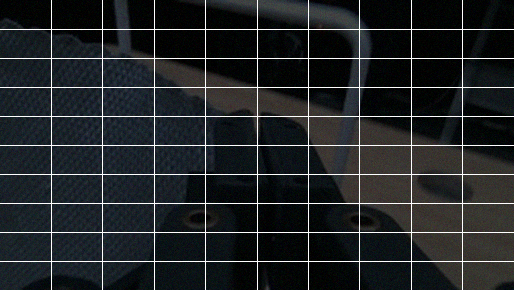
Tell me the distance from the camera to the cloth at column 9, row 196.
0.6 ft.
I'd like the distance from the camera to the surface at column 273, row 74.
6.1 ft.
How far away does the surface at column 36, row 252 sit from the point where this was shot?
0.6 ft.
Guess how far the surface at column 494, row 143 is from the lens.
6.1 ft.
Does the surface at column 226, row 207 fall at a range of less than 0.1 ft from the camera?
No.
